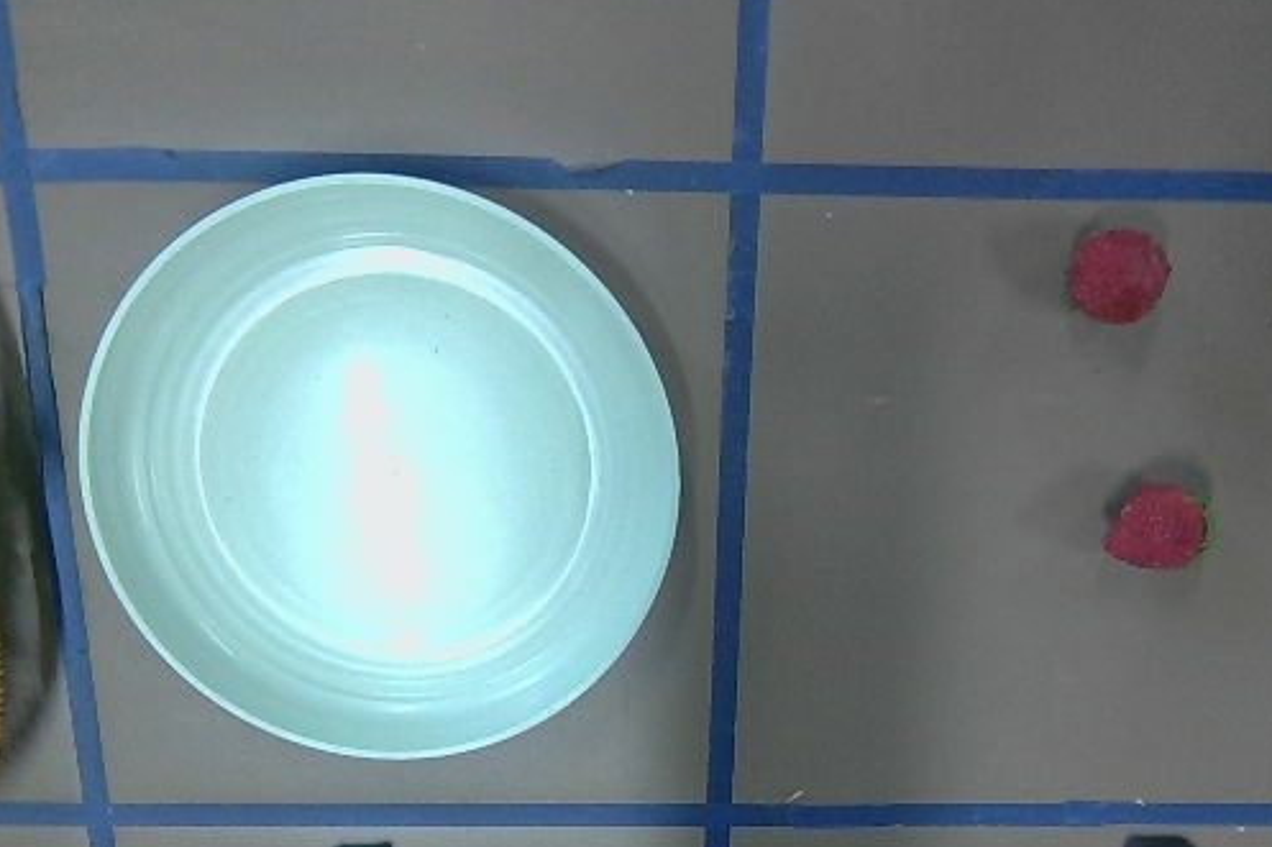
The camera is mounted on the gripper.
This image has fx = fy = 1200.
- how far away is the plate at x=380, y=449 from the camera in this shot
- ~41.0 cm
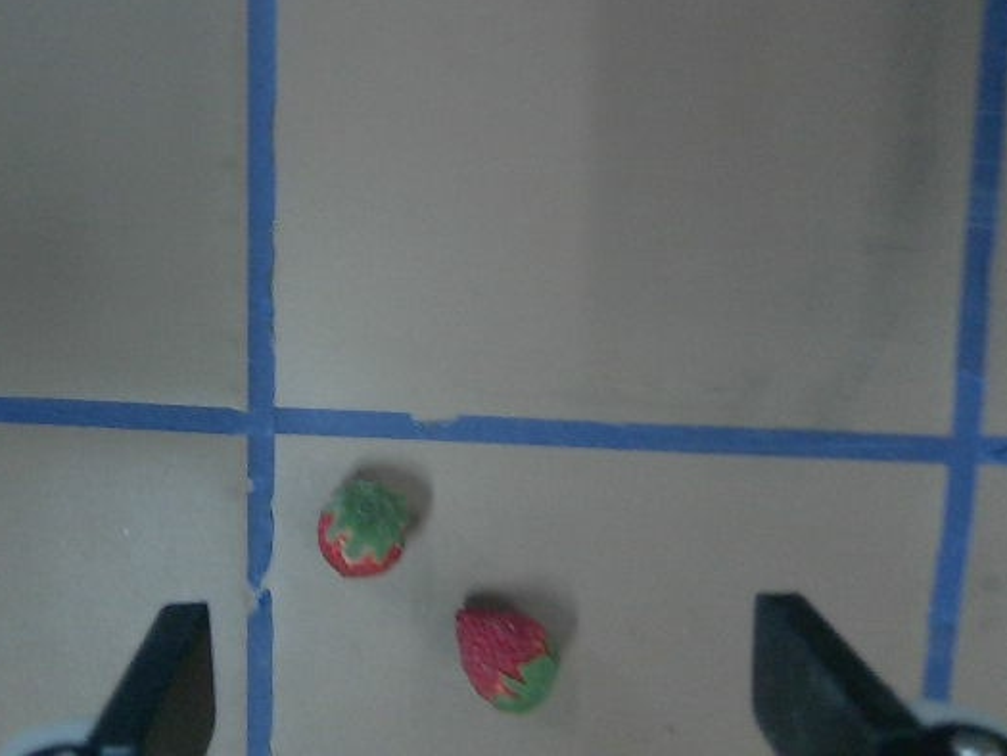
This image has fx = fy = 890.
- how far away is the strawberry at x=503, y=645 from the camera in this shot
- ~29.7 cm
